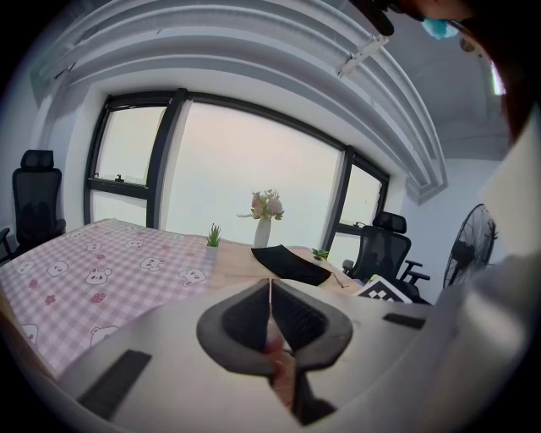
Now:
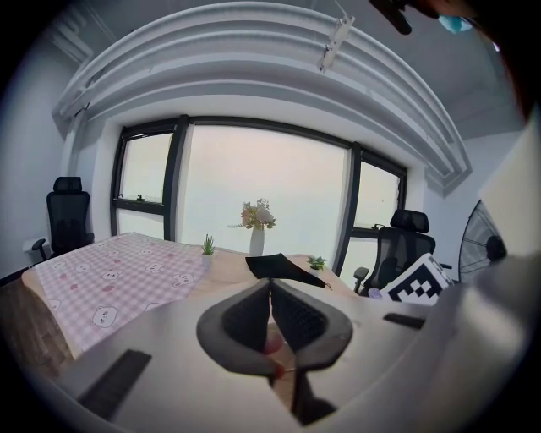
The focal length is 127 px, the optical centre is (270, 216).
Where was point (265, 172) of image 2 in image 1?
[263, 163]
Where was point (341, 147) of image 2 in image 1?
[336, 148]
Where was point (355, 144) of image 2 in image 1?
[349, 147]
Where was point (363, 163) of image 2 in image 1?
[353, 166]
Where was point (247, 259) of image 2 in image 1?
[253, 250]
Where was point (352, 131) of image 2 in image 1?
[349, 135]
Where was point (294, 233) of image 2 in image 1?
[286, 226]
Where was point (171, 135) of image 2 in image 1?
[163, 109]
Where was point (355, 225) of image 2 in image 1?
[340, 222]
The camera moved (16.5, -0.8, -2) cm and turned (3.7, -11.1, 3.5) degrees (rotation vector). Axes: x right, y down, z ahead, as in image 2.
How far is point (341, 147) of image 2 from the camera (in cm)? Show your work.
Match in image 1: (336, 148)
Lens distortion: too large to triangulate
Estimated depth ≈ 110.8 cm
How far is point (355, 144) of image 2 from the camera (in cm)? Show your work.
Match in image 1: (349, 147)
Lens distortion: too large to triangulate
Estimated depth ≈ 104.5 cm
